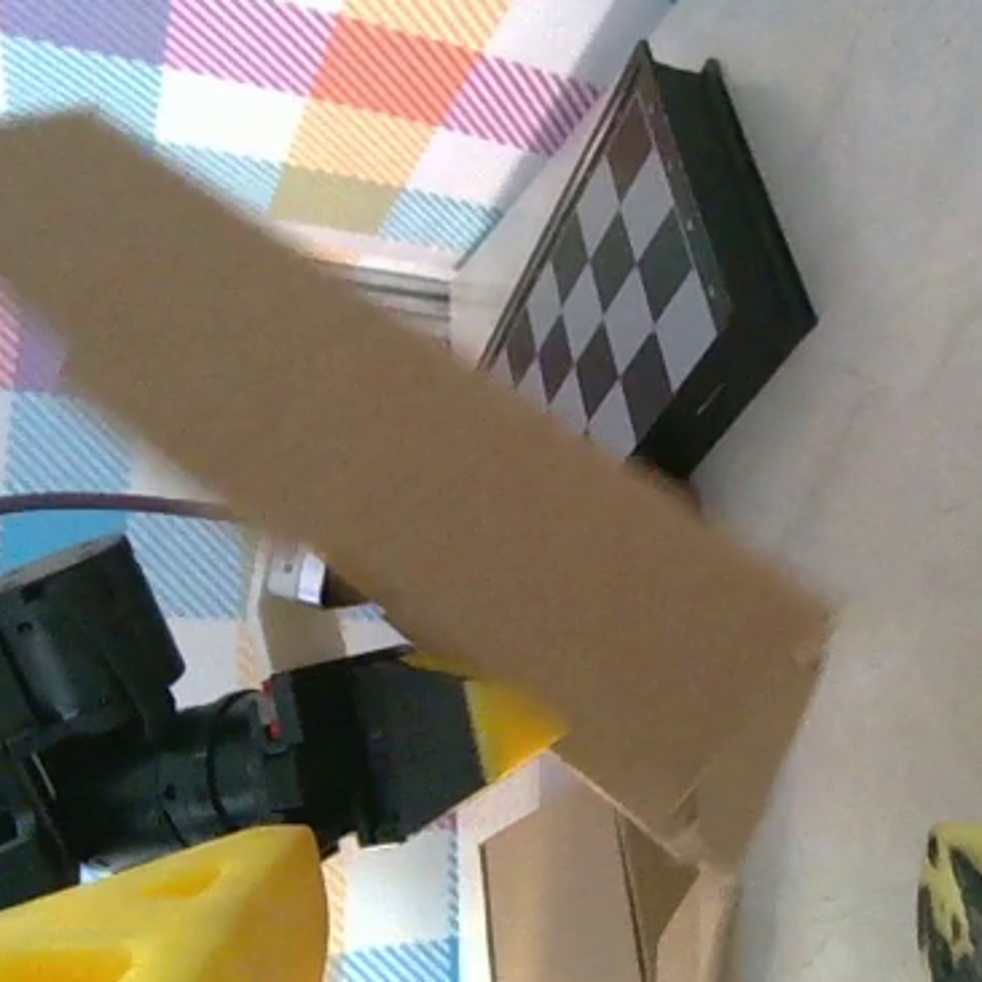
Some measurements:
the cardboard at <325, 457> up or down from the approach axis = up
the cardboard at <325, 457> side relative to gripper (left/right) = left
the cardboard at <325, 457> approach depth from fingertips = 40 mm
